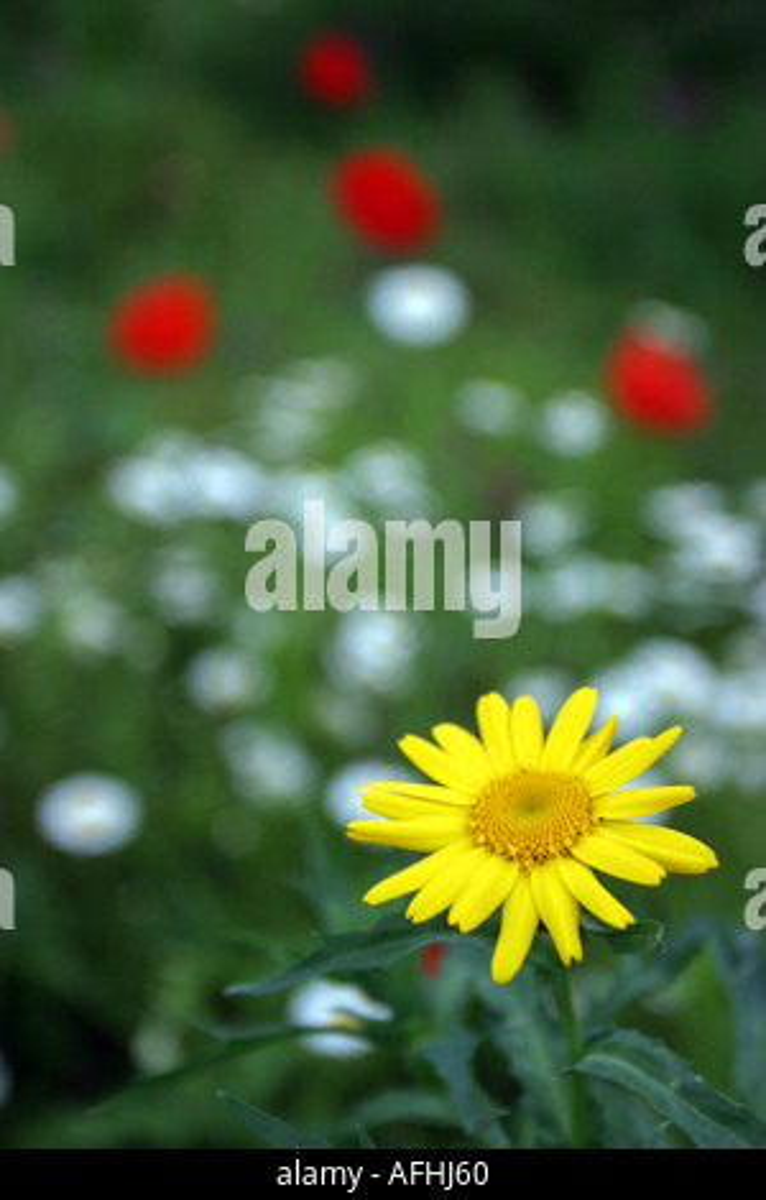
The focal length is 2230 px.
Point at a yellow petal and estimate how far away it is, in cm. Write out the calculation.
Location: (409, 833)
Edges: (348, 833), (465, 828)
Size in the image = √((465 - 348)² + (833 - 828)²) = 117 px
Actual size ≈ 1.6 cm
Distance = focal length · actual size / size in the image = 2230 · 1.6 / 117 = 30.5 cm
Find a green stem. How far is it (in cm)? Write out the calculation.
Location: (573, 1060)
Edges: (563, 966), (580, 1147)
Size in the image = √((580 - 563)² + (1147 - 966)²) = 182 px
Actual size ≈ 2.6 cm
Distance = focal length · actual size / size in the image = 2230 · 2.6 / 182 = 31.9 cm
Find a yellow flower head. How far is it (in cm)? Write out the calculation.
Location: (527, 825)
Edges: (351, 836), (693, 797)
Size in the image = √((693 - 351)² + (836 - 797)²) = 344 px
Actual size ≈ 4.6 cm
Distance = focal length · actual size / size in the image = 2230 · 4.6 / 344 = 29.8 cm
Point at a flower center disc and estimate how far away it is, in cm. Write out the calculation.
Location: (532, 815)
Edges: (471, 825), (591, 808)
Size in the image = √((591 - 471)² + (825 - 808)²) = 121 px
Actual size ≈ 1.6 cm
Distance = focal length · actual size / size in the image = 2230 · 1.6 / 121 = 29.5 cm
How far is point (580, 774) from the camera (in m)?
0.30
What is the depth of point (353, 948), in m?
0.30
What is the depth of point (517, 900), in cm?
28.8
